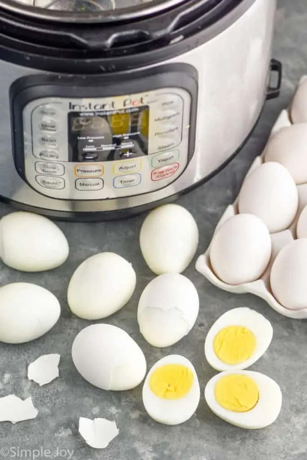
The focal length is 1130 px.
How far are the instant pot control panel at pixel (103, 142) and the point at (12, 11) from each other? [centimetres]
Straight line: 12.3cm.
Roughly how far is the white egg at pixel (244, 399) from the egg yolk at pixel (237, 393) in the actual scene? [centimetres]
The distance is about 0.7cm.
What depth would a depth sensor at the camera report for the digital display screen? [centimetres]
Its depth is about 88.0cm.
